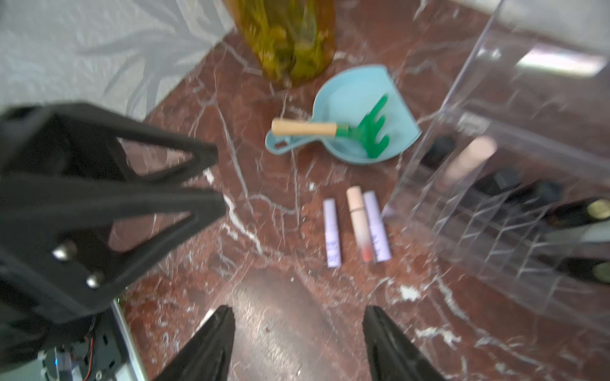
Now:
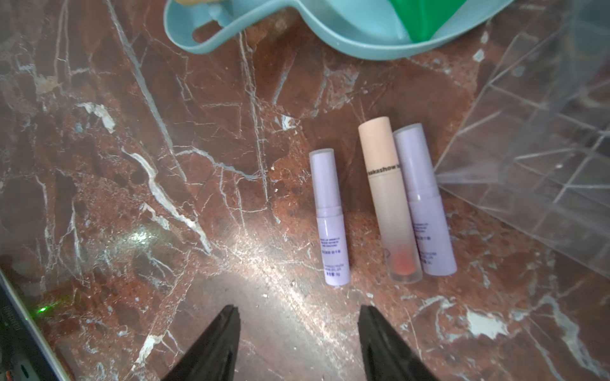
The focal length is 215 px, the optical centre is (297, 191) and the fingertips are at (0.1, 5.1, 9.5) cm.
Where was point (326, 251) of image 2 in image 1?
[329, 248]
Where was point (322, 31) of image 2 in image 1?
[332, 150]
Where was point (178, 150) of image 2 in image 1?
[250, 196]
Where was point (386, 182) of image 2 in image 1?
[358, 216]
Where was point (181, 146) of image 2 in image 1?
[252, 193]
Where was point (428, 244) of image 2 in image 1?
[377, 246]
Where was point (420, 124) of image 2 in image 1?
[374, 190]
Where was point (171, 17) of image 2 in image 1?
[268, 138]
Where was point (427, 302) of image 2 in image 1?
[381, 281]
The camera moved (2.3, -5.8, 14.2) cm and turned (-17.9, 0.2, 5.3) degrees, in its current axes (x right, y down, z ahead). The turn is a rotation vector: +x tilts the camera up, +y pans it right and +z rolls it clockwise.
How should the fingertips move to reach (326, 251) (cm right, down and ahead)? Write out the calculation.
Same point in image 1: (329, 248)
Lens distortion: small
With the camera's turn undone = (329, 248) rotated by (17.9, -0.2, -5.3) degrees = (329, 177)
Shift in y = 177 - 251 = -74 px
Pixels from centre = 177 - 191 = -14 px
Depth = (focal length * move down - pixels from centre * move ahead) / shift = (215 * (-5.8) - (-14) * 14.2) / (-74) = (-1247 - (-198.8)) / (-74) = -1048.2 / (-74) = 14.2 cm
Right of the camera: about 1.9 cm
Down from the camera: about 3.7 cm
Offset = (right, down, depth) - fingertips = (1.9, 3.7, 14.2) - (0.1, 5.1, 9.5) = (1.8, -1.4, 4.7) cm
Is that point where the fingertips would close? no
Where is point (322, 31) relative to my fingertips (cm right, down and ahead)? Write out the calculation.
Same point in image 1: (332, 150)
Lens distortion: small
With the camera's turn undone = (332, 150) rotated by (17.9, -0.2, -5.3) degrees = (328, 70)
Shift in y = 70 - 31 = 39 px
Pixels from centre = 70 - 191 = -121 px
Depth = (focal length * move down - pixels from centre * move ahead) / shift = (215 * (-5.8) - (-121) * 14.2) / 39 = (-1247 - (-1718.2)) / 39 = 471.2 / 39 = 12.1 cm
Right of the camera: about 1.4 cm
Down from the camera: about -8.4 cm
Offset = (right, down, depth) - fingertips = (1.4, -8.4, 12.1) - (0.1, 5.1, 9.5) = (1.3, -13.5, 2.6) cm
Is that point where the fingertips would close? no
